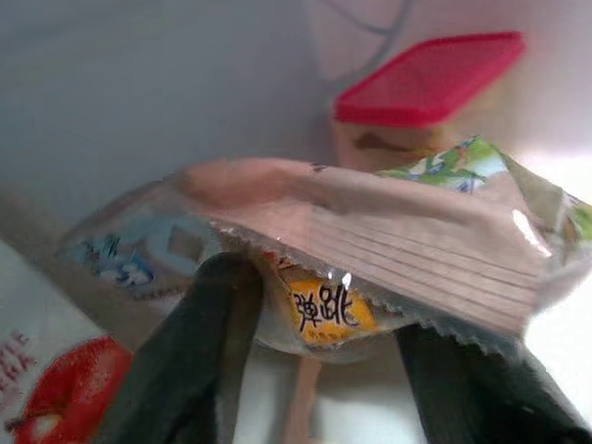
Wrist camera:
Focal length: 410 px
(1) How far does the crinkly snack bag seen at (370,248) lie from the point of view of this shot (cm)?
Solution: 6.5
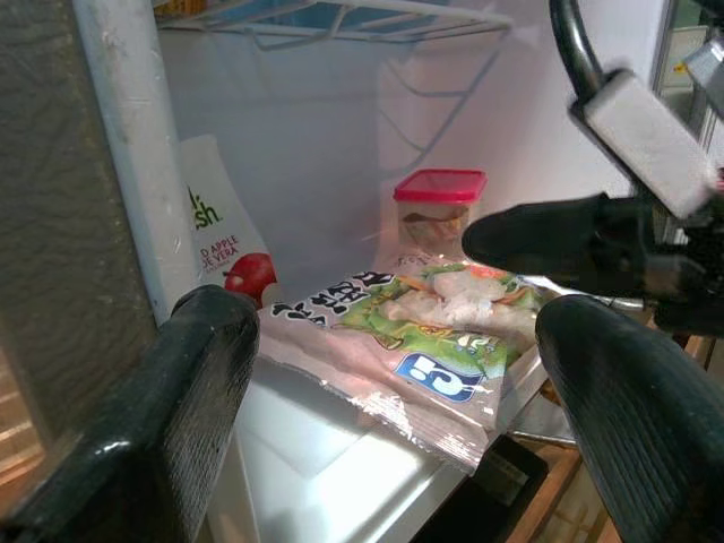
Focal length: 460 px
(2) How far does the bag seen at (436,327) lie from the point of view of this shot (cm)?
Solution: 25.2
